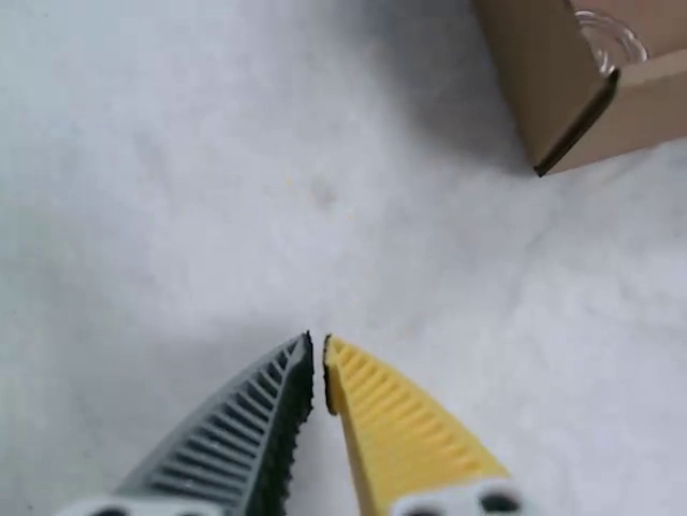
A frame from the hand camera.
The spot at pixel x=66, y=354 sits sixteen centimetres from the camera.
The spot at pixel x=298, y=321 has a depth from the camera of fifteen centimetres.
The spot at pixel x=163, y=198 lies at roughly sixteen centimetres from the camera.
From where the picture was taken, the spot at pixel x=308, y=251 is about sixteen centimetres away.
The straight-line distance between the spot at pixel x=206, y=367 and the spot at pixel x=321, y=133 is eight centimetres.
